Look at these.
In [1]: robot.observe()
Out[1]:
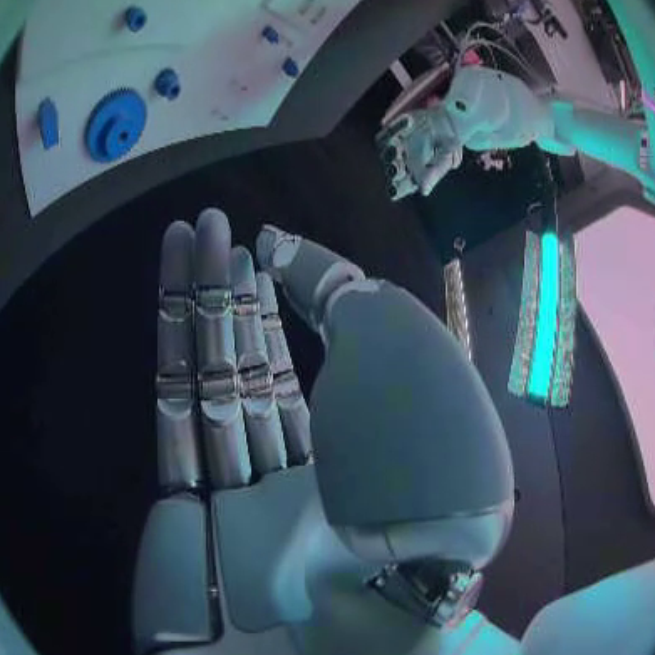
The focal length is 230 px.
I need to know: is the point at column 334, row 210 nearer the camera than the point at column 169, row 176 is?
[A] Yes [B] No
B
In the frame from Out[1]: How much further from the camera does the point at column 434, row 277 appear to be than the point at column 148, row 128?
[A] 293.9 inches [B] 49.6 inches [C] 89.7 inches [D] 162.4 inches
C
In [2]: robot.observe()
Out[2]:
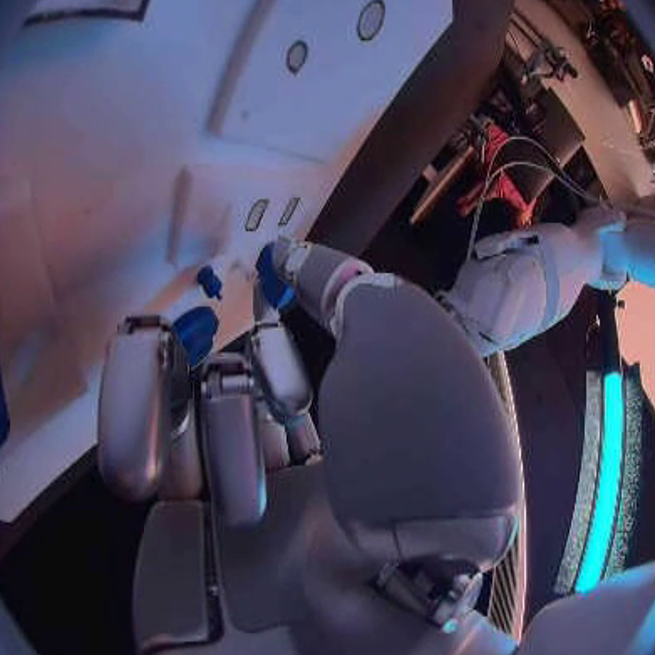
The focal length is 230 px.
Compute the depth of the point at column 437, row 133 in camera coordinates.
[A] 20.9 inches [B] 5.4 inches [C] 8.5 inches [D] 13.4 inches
D
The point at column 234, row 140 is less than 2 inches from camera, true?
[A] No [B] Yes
A
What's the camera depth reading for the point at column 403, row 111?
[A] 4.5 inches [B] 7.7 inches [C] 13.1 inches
B
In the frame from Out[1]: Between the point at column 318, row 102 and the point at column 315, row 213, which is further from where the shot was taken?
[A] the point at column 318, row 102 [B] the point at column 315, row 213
B
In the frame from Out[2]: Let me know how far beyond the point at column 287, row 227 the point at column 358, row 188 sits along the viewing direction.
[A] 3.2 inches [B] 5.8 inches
A
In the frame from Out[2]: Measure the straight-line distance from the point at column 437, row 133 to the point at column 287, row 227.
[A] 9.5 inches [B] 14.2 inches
B
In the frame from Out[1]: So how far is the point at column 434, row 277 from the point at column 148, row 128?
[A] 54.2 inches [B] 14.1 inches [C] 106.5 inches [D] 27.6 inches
C
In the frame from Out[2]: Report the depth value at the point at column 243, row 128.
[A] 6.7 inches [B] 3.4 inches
B
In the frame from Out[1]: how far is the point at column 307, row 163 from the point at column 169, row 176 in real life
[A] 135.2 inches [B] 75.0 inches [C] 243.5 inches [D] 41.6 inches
D
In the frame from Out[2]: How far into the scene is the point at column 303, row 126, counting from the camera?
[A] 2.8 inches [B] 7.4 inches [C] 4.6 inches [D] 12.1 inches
C
